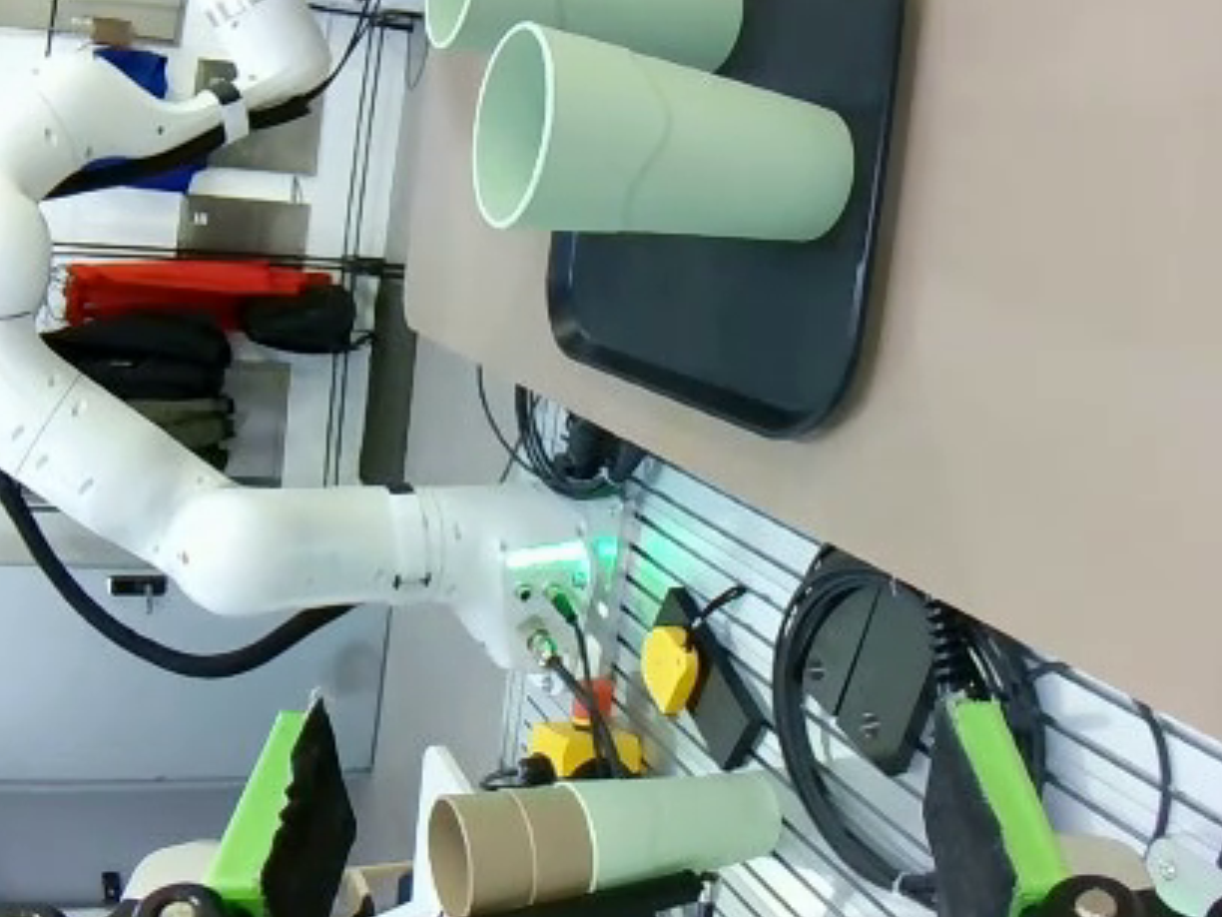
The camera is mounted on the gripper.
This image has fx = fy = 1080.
how wide is the mint cups @ x=651, y=130, more than 150 millimetres?
=> no
What is the distance between the camera and the mint cups @ x=651, y=130?
=> It's about 427 millimetres away.
